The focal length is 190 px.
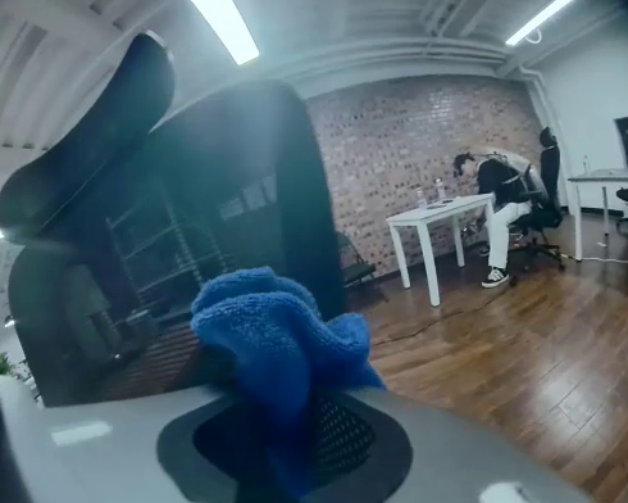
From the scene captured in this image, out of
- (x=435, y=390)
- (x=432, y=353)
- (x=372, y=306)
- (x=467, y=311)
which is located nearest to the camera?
(x=435, y=390)

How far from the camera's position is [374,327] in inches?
57.87

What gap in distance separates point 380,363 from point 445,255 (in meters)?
1.841

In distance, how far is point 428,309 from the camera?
1440mm

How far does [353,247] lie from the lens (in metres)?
2.128

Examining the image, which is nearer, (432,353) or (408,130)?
(432,353)

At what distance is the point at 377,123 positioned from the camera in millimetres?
2039

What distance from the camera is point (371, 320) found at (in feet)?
5.210

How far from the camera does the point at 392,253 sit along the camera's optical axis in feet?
7.371

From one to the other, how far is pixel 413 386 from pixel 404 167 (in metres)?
2.149

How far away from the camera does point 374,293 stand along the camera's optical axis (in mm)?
2059

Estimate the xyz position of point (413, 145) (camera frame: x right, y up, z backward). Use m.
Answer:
(1.159, 1.239, -2.067)

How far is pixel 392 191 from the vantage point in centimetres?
214.9

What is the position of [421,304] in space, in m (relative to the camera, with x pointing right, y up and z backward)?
(0.935, -0.435, -1.550)

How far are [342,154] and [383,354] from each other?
199.2cm

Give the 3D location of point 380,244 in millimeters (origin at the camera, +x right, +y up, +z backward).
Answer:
(766, 90, -2237)

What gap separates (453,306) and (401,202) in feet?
4.159

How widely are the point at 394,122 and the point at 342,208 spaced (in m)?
1.197

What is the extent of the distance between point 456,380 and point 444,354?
0.672 feet

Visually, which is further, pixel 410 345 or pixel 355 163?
pixel 355 163

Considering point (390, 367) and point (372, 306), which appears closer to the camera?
point (390, 367)

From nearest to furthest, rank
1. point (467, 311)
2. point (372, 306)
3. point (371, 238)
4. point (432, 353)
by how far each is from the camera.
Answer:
point (432, 353)
point (467, 311)
point (372, 306)
point (371, 238)

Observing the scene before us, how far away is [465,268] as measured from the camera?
5.944 feet
